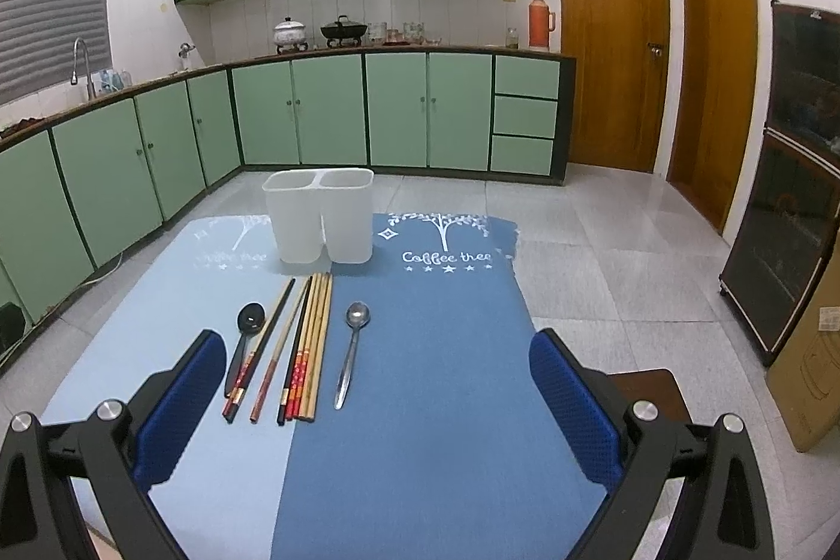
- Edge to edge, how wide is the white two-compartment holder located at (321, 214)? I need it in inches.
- The white two-compartment holder located at (321, 214): about 5.8 in.
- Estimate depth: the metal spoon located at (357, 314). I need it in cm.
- Close to 43.2 cm.
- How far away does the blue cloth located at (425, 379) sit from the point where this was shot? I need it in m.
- The blue cloth located at (425, 379) sits about 0.350 m away.
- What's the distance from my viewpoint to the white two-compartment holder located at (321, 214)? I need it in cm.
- 50.9 cm or so.
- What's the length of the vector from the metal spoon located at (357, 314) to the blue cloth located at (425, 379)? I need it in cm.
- Best guess: 12.1 cm.
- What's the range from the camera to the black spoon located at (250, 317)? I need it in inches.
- 16.6 in from the camera.
